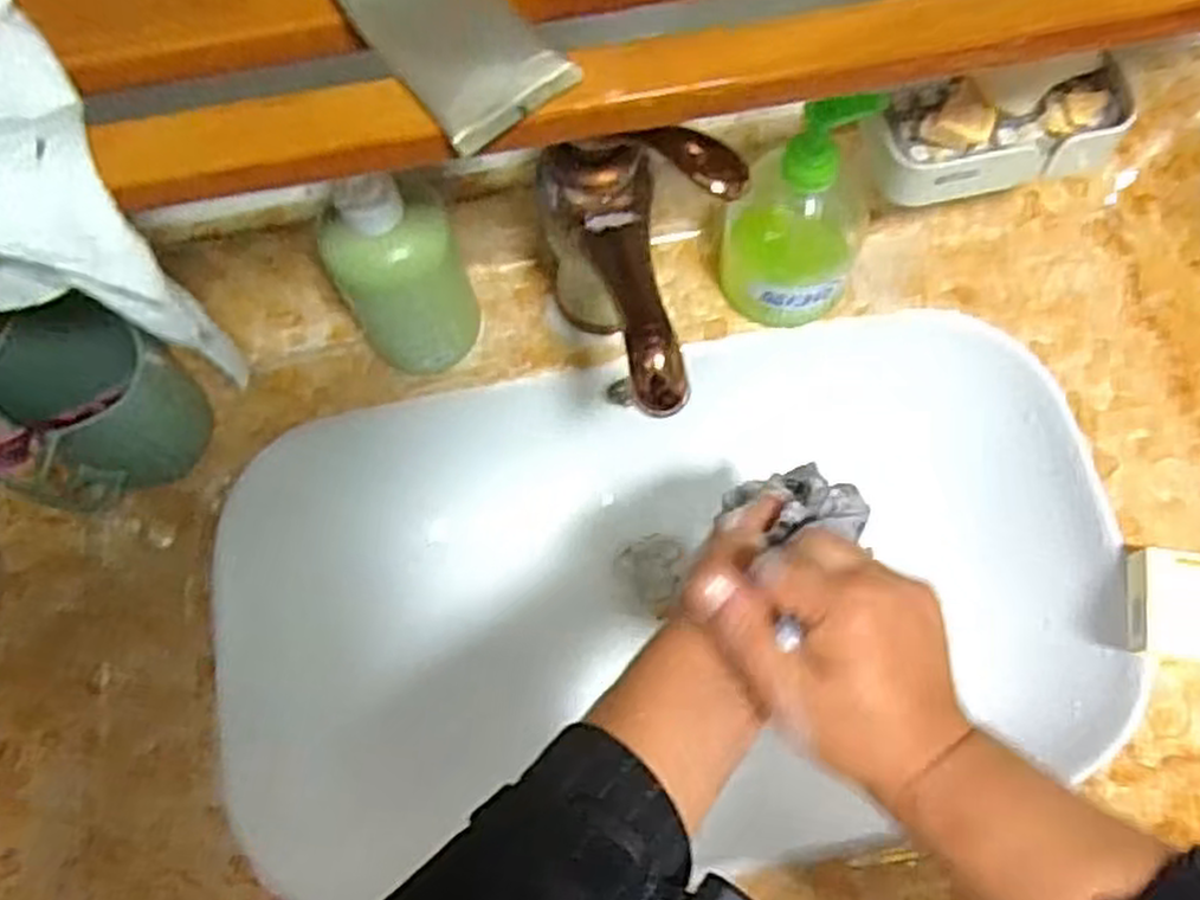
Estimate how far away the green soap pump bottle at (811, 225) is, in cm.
53.2
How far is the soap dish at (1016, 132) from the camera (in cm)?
50.1
